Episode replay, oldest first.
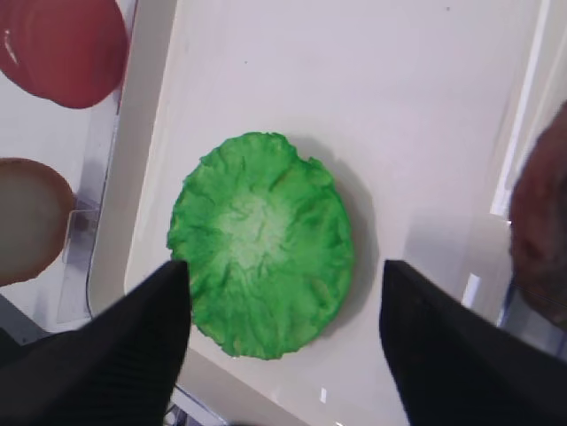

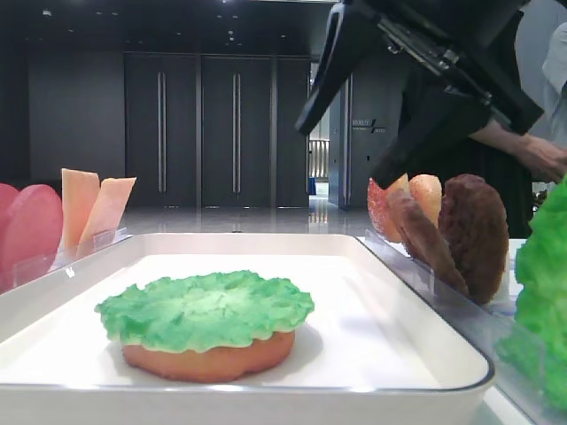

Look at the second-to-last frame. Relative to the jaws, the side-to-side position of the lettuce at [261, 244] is 1.2 centimeters to the left.
